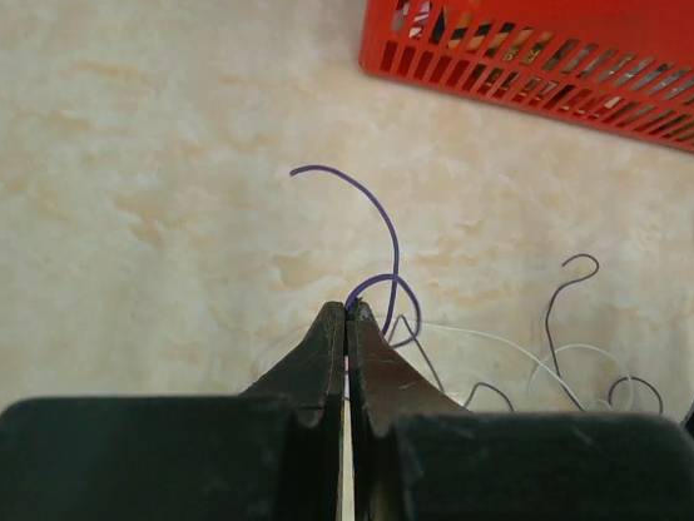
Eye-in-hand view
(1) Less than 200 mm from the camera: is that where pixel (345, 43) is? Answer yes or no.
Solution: no
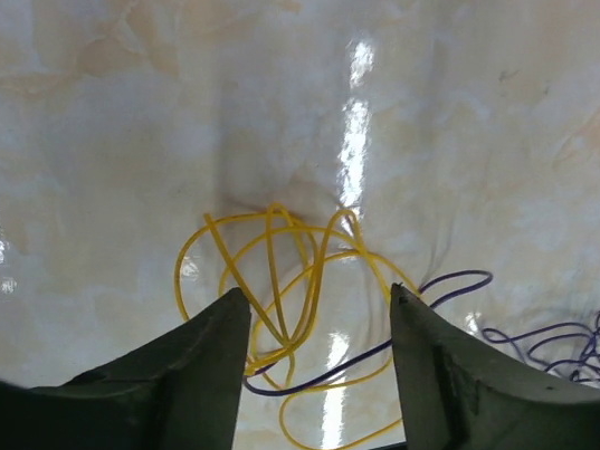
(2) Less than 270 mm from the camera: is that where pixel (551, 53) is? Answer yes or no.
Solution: yes
